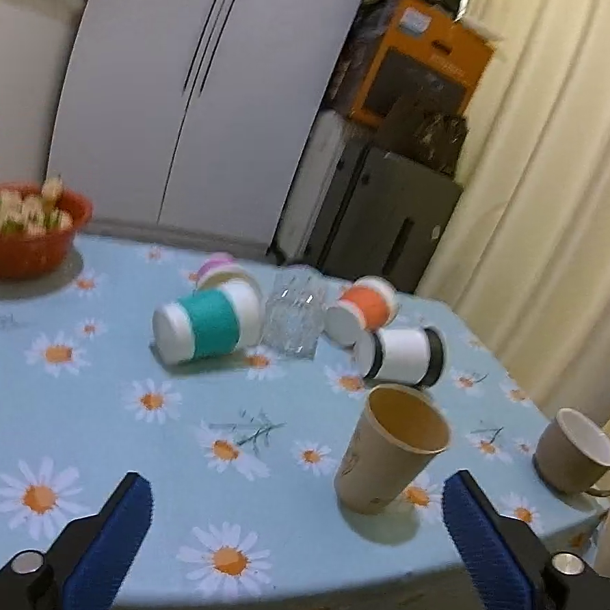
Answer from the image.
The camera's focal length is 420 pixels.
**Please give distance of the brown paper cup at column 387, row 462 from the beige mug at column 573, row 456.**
My estimate is 27.2 centimetres.

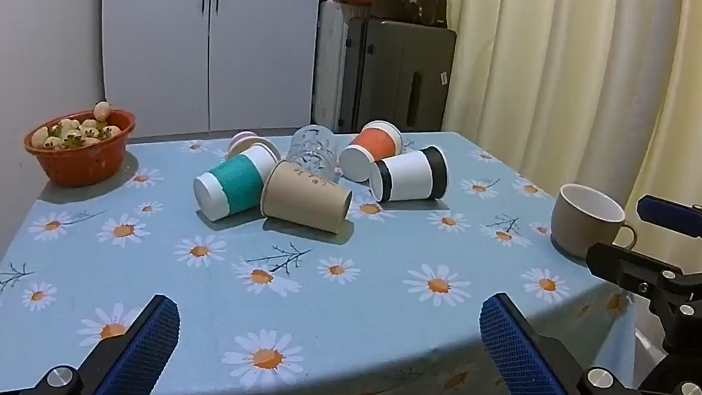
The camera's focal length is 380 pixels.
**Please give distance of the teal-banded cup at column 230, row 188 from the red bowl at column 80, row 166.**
My estimate is 23.5 centimetres.

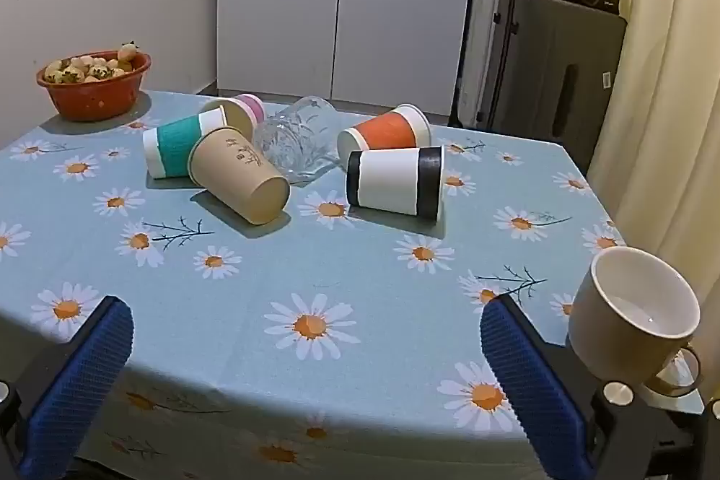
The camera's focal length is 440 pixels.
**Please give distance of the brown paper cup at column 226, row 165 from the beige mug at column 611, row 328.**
My estimate is 34.0 centimetres.

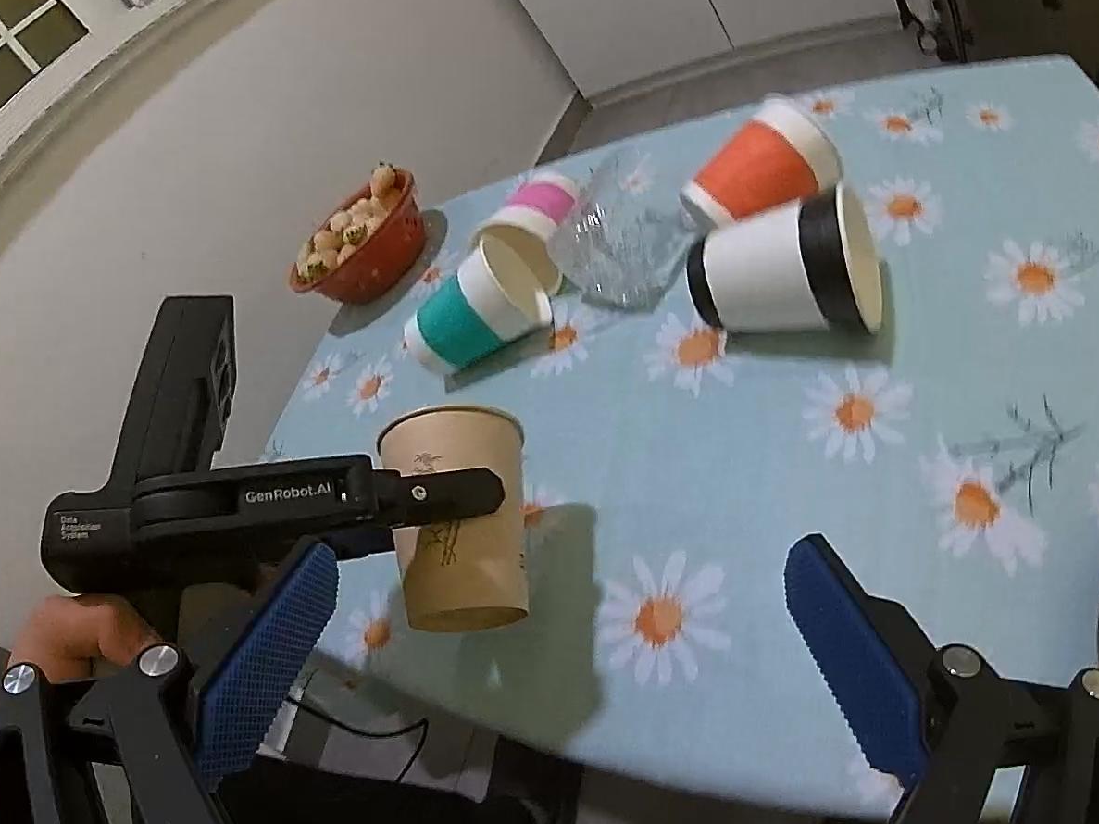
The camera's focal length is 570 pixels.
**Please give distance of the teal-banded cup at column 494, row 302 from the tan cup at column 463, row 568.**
My estimate is 20.5 centimetres.

